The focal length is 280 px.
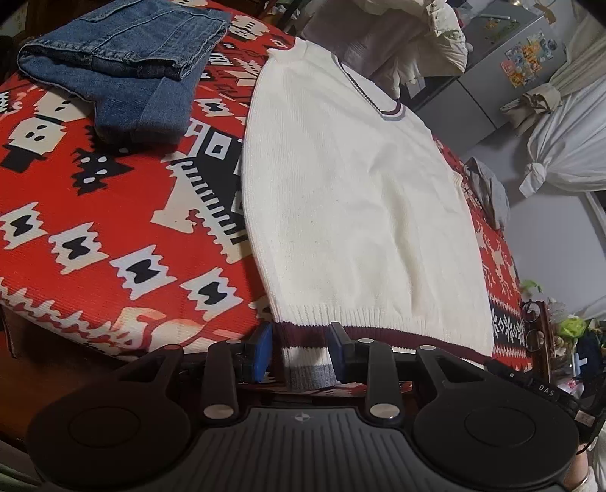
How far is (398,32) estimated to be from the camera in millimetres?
645

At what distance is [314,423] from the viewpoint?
0.057 m

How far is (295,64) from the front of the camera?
330 mm

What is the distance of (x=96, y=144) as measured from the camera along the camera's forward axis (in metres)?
0.145

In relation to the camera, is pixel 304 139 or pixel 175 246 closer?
pixel 175 246

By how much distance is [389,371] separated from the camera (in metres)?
0.080

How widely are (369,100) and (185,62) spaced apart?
13.73 inches

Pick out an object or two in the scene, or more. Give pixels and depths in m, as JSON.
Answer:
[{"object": "red patterned blanket", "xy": [114, 234], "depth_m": 0.137}, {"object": "white knit vest", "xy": [355, 197], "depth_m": 0.265}, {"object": "folded jeans", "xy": [125, 72], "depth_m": 0.159}]

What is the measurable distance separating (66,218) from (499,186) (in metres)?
0.788

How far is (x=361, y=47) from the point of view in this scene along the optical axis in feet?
2.374

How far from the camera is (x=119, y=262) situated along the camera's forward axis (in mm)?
134

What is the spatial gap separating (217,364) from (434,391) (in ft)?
0.219

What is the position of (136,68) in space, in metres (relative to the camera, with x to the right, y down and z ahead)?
(-0.138, -0.162, 0.160)

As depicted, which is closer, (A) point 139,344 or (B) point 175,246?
(A) point 139,344

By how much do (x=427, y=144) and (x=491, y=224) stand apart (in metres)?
0.266

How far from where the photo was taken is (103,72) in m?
0.151

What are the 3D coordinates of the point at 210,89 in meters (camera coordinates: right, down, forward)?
(-0.091, -0.171, 0.227)
